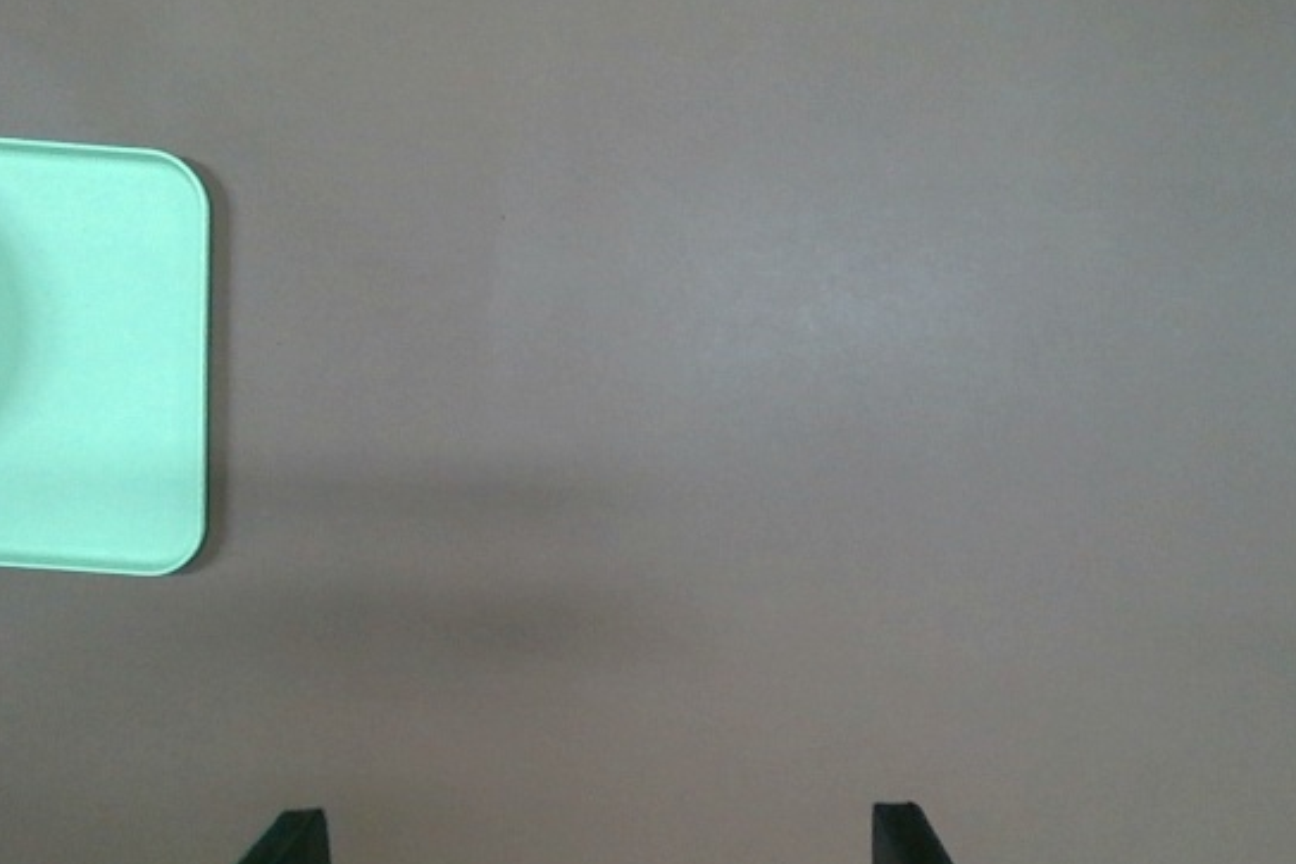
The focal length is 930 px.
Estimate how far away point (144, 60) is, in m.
0.560
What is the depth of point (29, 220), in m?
0.567
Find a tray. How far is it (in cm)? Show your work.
Pixel: (51, 372)
Edges: (52, 144), (52, 567)
Size in the image = 567 - 144 = 423 px
Physical size ≈ 26.6 cm
Distance from the camera = focal length × physical size / size in the image = 930 × 26.6 / 423 = 58.5 cm
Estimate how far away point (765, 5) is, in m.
0.559
